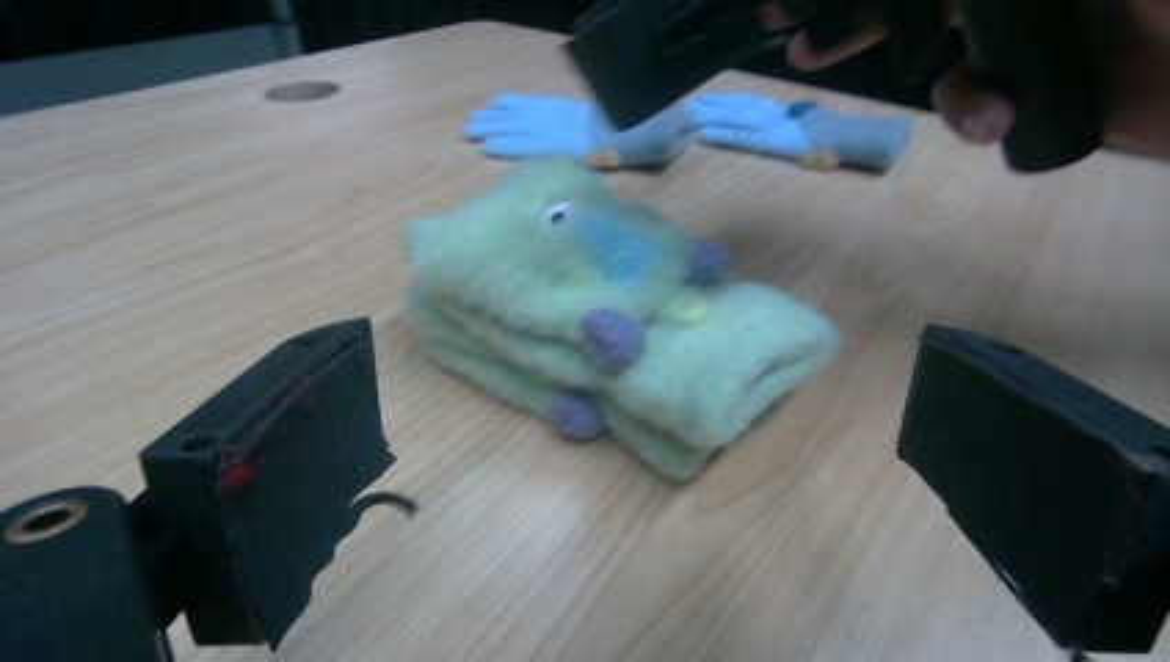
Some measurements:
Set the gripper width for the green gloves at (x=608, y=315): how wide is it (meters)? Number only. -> 0.066
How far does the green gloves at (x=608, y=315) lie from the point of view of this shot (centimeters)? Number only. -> 15.2
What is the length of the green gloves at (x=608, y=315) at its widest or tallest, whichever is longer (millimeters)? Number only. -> 105
